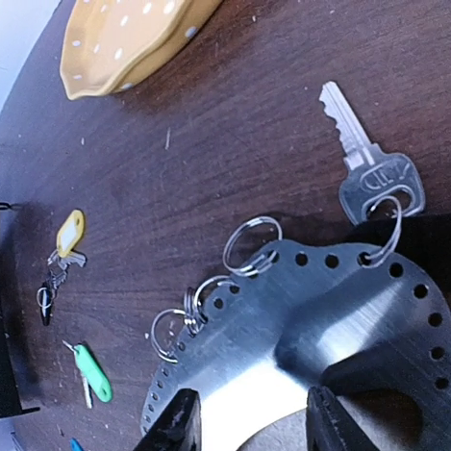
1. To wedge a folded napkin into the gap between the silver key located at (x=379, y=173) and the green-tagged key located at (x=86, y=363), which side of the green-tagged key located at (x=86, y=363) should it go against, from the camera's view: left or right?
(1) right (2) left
1
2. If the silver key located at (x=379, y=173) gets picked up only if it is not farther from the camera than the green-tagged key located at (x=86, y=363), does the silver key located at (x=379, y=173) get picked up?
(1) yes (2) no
1
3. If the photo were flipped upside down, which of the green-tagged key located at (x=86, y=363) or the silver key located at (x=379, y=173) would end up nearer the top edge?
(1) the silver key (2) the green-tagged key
2
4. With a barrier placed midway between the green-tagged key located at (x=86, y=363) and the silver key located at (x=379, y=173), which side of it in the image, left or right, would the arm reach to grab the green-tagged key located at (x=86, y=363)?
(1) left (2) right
1
